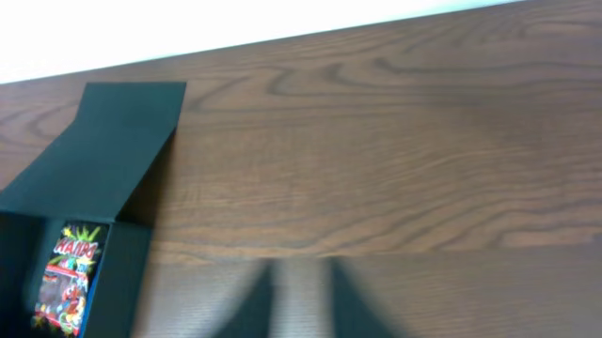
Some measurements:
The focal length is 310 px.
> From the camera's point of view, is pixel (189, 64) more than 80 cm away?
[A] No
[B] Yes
[A]
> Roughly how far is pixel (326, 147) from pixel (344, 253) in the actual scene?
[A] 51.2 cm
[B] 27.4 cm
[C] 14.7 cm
[C]
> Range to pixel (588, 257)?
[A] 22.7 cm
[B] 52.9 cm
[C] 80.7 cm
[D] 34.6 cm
[D]
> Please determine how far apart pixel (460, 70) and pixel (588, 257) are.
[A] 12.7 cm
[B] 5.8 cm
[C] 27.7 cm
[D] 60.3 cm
[C]
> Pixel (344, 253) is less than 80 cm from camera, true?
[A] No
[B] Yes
[B]
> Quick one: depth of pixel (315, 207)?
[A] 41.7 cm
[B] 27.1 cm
[A]
